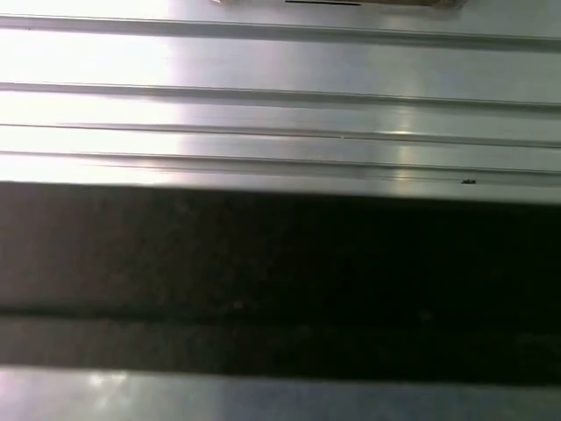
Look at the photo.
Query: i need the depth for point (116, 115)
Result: 20.3cm
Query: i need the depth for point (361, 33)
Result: 20.3cm
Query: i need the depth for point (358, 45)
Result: 20.3cm
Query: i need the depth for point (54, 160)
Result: 20.2cm
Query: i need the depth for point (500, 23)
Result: 20.5cm
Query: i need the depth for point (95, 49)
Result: 20.2cm
